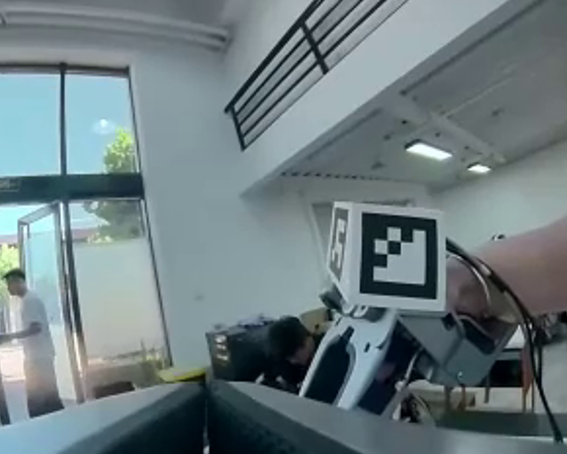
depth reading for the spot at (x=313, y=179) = 5.60 m
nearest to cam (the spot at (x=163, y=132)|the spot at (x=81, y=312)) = the spot at (x=81, y=312)
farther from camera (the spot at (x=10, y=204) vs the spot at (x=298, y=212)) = the spot at (x=298, y=212)
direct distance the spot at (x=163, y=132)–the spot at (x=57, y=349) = 3.34 m
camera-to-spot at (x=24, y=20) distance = 2.70 m
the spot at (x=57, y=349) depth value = 2.59 m
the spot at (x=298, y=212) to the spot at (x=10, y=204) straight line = 4.33 m
